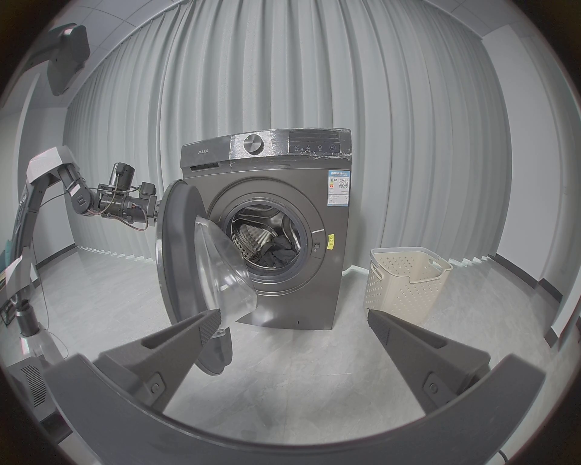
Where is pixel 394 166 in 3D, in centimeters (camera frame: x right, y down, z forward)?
(70.3, -44.1, 90.5)

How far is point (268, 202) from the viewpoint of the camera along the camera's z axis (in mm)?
500

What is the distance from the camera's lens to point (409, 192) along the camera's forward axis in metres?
0.935

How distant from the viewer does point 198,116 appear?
846 millimetres

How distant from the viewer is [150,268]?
117.3 centimetres

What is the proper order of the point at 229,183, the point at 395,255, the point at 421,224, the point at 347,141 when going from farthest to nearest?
1. the point at 421,224
2. the point at 395,255
3. the point at 229,183
4. the point at 347,141

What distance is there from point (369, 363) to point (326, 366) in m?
0.185

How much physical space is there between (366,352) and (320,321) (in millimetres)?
255

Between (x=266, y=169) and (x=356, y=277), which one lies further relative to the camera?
(x=356, y=277)

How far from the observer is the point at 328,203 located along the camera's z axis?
1.572ft

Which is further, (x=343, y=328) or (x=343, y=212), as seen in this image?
(x=343, y=328)

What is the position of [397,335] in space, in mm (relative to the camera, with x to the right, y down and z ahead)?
(60, 58, 68)

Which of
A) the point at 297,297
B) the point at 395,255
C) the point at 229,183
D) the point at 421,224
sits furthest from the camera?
the point at 421,224

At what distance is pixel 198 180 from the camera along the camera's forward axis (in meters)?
0.496

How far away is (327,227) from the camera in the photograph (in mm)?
505

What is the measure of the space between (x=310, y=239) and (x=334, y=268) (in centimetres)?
14.0

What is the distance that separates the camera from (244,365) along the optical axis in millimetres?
513

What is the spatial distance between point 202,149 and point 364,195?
986 millimetres

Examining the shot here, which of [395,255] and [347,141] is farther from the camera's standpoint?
[395,255]

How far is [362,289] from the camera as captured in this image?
95.5cm

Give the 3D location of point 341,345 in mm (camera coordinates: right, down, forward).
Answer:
(232, 513, 597)

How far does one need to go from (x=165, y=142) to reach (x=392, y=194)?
1.716m

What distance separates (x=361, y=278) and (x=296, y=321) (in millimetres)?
644
